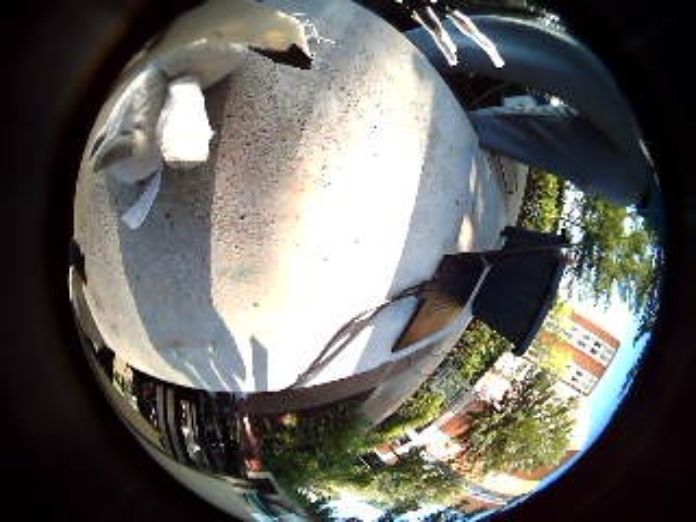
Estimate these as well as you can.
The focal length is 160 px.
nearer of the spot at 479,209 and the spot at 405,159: the spot at 405,159
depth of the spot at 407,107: 157mm
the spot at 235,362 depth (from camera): 138mm
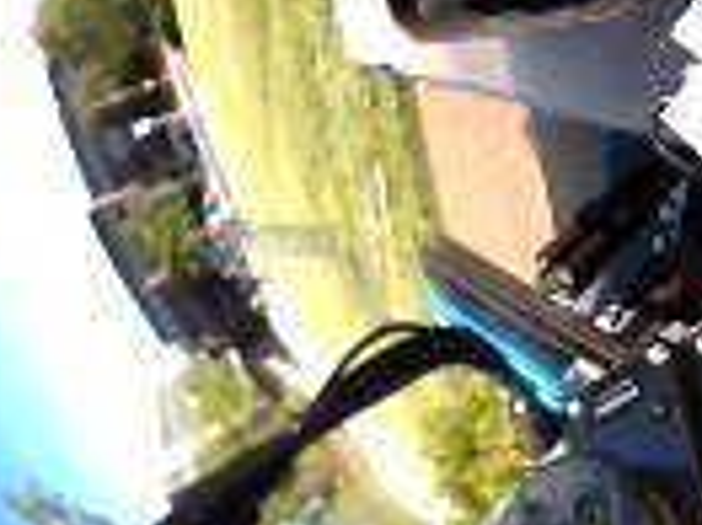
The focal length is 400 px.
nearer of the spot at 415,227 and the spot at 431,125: the spot at 431,125
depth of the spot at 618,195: 393mm
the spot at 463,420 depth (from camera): 2147mm
